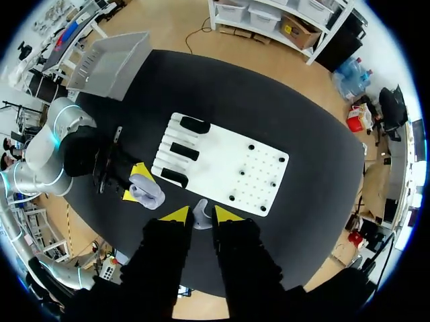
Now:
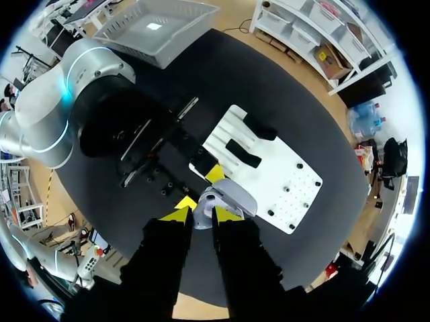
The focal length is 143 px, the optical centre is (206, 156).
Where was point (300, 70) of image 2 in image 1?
[271, 51]
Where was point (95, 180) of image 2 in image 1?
[95, 199]
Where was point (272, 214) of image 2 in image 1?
[233, 199]
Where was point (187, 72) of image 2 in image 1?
[138, 98]
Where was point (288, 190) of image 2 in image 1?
[243, 173]
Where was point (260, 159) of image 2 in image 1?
[198, 152]
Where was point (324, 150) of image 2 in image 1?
[282, 123]
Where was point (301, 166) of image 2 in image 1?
[253, 147]
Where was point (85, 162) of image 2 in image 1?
[86, 187]
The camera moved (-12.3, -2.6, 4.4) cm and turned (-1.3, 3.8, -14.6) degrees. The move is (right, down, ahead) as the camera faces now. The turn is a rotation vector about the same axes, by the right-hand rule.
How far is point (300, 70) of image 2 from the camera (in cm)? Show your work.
Match in image 1: (271, 51)
Lens distortion: too large to triangulate
Estimated depth ≈ 106.1 cm
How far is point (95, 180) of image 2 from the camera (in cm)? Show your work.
Match in image 1: (95, 199)
Lens distortion: too large to triangulate
Estimated depth ≈ 27.5 cm
